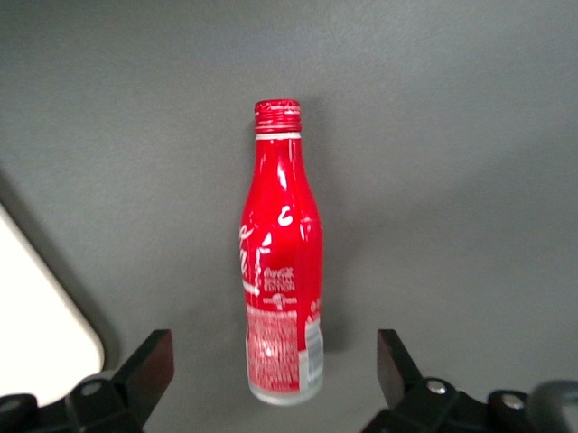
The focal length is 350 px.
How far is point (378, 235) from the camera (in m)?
0.246
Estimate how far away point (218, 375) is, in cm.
26.8
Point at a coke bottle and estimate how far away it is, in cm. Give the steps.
Location: (282, 271)
Edges: (280, 99), (282, 405)
Size in the image = √((282 − 280)² + (405 − 99)²) = 306 px
Real size ≈ 18.4 cm
Depth = focal length × real size / size in the image = 350 × 18.4 / 306 = 21.0 cm
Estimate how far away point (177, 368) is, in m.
0.266
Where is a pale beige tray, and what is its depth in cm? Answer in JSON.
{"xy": [41, 311], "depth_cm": 25.2}
